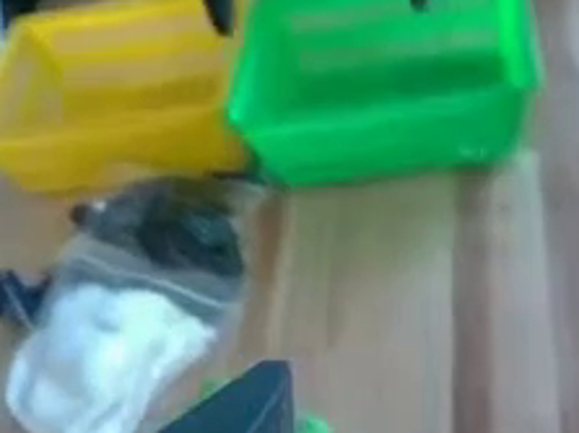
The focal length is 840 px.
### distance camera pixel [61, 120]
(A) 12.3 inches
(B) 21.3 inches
B

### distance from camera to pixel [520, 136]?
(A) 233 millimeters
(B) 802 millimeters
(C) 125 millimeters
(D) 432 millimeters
D

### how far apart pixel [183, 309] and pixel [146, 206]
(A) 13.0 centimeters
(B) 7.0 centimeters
B

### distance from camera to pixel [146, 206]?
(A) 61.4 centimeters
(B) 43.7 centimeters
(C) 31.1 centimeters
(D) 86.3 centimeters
B

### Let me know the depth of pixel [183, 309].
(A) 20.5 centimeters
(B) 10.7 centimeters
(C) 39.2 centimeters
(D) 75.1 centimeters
C

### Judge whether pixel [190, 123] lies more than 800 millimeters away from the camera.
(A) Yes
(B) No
B

